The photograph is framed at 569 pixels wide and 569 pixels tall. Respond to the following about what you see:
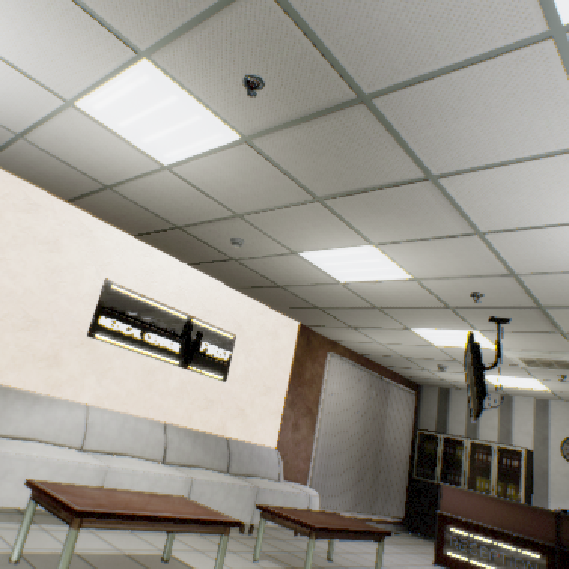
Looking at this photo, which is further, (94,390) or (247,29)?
(94,390)

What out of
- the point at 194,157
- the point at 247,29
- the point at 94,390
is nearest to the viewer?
the point at 247,29

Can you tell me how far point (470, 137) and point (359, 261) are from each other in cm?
247

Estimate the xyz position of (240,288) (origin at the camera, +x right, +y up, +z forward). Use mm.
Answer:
(-735, -42, 7583)

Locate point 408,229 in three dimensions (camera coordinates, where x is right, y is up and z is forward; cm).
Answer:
(111, 52, 462)

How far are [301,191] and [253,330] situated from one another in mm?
4148

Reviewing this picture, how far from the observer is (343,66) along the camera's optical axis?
2.77 m

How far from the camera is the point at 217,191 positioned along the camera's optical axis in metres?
4.54

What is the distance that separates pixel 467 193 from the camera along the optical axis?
3867mm

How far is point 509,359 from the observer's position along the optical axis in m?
8.45

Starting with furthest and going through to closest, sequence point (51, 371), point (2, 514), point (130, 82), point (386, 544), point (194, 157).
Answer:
1. point (386, 544)
2. point (51, 371)
3. point (2, 514)
4. point (194, 157)
5. point (130, 82)

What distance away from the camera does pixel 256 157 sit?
3.84 meters

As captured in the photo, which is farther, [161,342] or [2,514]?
[161,342]

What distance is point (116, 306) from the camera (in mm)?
5952

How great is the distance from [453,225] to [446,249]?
0.53 meters

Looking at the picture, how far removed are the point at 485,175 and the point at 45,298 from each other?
4591 millimetres

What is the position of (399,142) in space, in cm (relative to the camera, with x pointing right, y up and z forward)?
(77, 99, 340)

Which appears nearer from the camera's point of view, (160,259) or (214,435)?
(160,259)

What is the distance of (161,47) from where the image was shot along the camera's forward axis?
2.83 metres

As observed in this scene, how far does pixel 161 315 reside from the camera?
6.51m

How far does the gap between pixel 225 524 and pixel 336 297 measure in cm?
373

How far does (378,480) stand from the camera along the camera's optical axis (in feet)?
35.0

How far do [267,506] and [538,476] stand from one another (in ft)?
24.8
